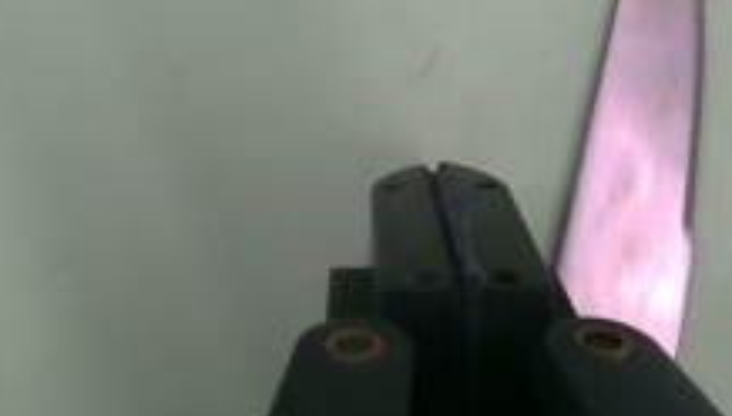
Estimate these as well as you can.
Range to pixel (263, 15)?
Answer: ~12.8 cm
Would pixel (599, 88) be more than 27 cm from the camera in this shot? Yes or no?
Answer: no
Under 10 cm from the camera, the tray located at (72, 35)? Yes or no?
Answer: no
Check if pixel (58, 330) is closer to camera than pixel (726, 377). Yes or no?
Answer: no
